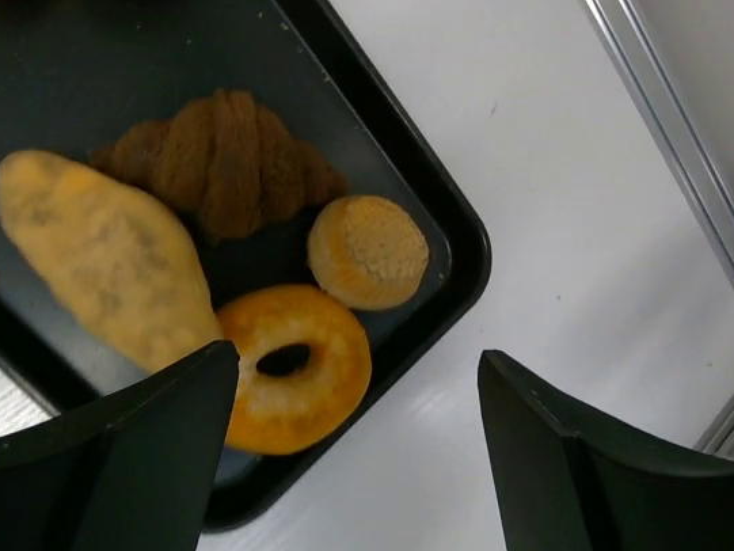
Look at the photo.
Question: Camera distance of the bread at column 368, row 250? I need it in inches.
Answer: 10.9 inches.

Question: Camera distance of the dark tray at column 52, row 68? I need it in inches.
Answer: 10.2 inches.

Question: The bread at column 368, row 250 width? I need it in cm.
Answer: 6.6 centimetres.

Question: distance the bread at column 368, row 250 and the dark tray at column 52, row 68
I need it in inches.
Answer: 7.0 inches.

